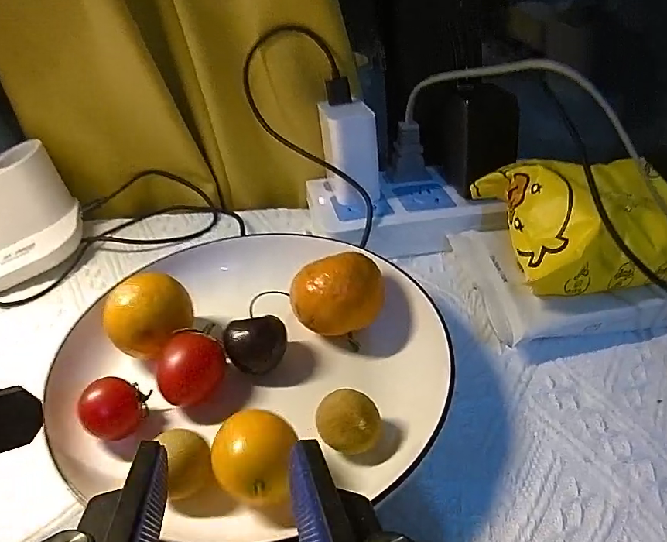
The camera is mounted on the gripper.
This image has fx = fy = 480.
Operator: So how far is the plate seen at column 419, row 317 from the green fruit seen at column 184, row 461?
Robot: Roughly 12.1 cm in a straight line.
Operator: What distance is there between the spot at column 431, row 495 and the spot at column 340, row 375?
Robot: 6.9 cm
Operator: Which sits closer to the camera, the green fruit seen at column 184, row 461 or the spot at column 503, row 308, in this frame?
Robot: The green fruit seen at column 184, row 461 is the nearer one.
